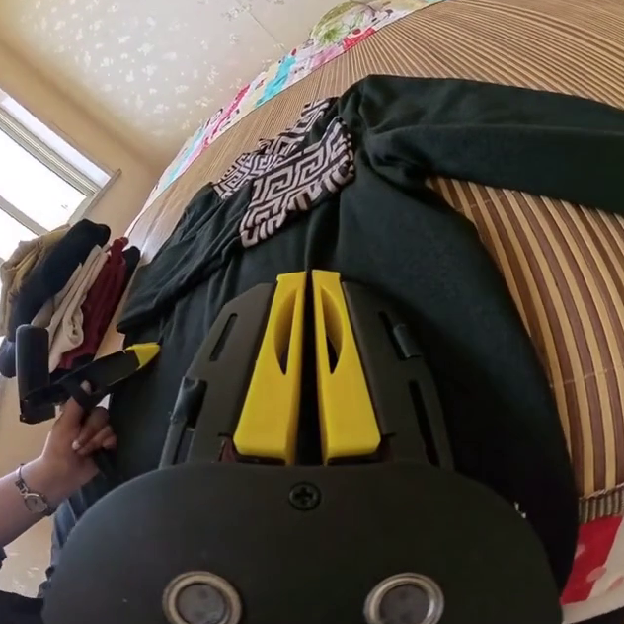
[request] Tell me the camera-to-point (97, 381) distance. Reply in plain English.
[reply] That's 22.7 cm.
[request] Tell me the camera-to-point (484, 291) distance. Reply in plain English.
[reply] That's 10.0 cm.
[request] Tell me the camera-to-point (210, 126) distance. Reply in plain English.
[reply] That's 114.4 cm.
